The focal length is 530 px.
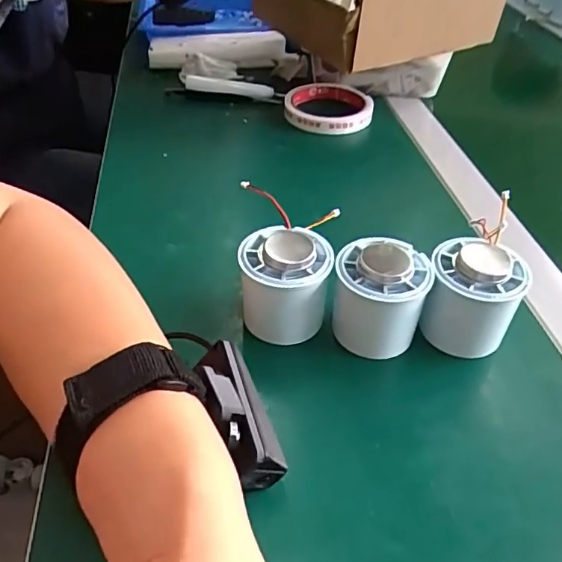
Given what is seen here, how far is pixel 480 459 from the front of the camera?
0.275m

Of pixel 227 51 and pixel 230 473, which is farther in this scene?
pixel 227 51

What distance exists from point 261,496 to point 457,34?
0.454 metres

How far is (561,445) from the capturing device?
285 millimetres

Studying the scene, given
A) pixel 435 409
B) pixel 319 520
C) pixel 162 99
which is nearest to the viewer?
pixel 319 520

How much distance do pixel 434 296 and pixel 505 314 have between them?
39mm

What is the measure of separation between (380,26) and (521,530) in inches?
15.80

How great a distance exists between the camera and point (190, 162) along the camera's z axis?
53.6 centimetres

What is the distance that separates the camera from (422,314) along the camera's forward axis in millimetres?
315

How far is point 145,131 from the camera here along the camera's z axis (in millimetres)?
588

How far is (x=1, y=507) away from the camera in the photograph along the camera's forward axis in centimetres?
95.6

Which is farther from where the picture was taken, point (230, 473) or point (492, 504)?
point (492, 504)

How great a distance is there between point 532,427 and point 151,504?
8.30 inches

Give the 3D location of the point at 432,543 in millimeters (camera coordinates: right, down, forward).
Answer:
(69, 120, 244)

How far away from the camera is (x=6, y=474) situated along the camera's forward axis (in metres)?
0.982

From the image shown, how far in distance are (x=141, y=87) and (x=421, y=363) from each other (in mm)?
481

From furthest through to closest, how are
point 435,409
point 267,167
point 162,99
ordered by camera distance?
point 162,99, point 267,167, point 435,409

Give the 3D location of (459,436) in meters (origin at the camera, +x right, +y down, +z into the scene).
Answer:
(0.096, 0.084, 0.286)

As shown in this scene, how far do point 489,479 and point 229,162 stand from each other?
376 mm

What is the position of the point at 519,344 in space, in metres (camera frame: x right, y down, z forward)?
(0.146, 0.039, 0.325)

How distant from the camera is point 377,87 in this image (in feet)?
1.966

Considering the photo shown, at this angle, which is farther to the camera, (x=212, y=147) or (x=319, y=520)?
(x=212, y=147)

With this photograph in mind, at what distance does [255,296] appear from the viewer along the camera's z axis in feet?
1.002
